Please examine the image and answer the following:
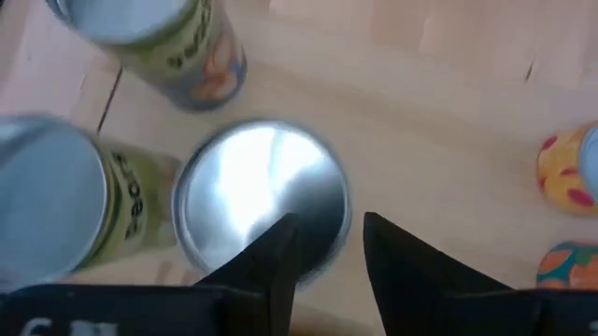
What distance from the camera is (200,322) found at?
0.119 feet

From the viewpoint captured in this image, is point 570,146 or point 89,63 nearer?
point 570,146

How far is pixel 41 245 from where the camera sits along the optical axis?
113 millimetres

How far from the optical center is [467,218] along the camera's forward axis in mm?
206

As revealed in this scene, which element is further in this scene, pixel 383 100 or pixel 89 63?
pixel 89 63

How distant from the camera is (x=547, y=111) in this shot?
21.4 cm

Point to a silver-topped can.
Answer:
(252,201)

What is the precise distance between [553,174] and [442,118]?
0.078 metres

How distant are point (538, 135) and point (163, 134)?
0.268 metres

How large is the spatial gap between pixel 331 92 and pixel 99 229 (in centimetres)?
16.4

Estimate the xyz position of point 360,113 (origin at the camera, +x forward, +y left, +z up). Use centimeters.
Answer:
(21.7, -4.2, 4.2)

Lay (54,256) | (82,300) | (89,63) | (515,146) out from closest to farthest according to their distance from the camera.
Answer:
(82,300), (54,256), (515,146), (89,63)

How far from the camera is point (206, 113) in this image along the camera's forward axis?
0.721 ft

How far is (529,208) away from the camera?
0.675 feet

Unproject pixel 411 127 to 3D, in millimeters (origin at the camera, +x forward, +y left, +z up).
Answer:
(215, -78, 31)

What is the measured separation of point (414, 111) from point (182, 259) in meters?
0.200

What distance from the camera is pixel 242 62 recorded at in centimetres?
21.0

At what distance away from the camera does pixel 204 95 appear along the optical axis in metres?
0.195
